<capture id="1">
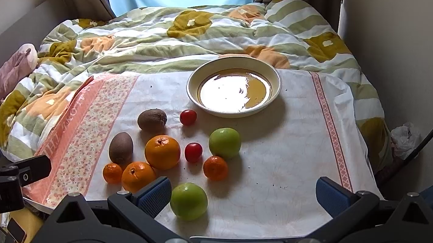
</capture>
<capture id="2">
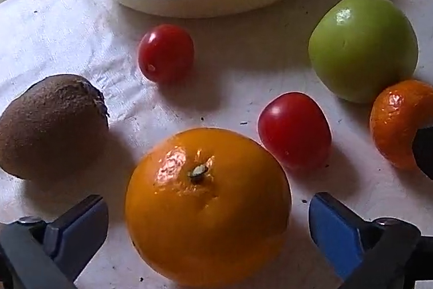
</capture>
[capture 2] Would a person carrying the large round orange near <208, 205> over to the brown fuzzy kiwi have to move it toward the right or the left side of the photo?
Left

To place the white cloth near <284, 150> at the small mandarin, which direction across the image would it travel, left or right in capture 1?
Left

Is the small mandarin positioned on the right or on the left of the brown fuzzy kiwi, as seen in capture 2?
Right

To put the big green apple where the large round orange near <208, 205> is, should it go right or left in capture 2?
Left

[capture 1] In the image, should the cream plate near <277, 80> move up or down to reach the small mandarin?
Down

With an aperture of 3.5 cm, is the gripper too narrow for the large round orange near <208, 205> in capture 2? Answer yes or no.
Yes

